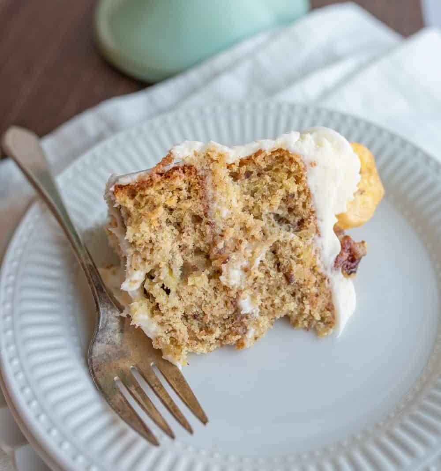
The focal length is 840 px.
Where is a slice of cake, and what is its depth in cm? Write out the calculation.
Position in the image: (241, 239)
Edges: (121, 287), (381, 191)
Apparent size = √((381 − 121)² + (287 − 191)²) = 277 px
Physical size ≈ 11.8 cm
Depth = focal length × physical size / apparent size = 840 × 11.8 / 277 = 35.8 cm
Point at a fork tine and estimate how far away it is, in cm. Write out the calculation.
Position in the image: (162, 394)
Edges: (138, 366), (192, 432)
Apparent size = √((192 − 138)² + (432 − 366)²) = 85 px
Physical size ≈ 3.5 cm
Depth = focal length × physical size / apparent size = 840 × 3.5 / 85 = 34.6 cm
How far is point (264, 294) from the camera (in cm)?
36.8
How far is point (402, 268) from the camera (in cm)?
39.2
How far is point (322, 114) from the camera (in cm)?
44.9
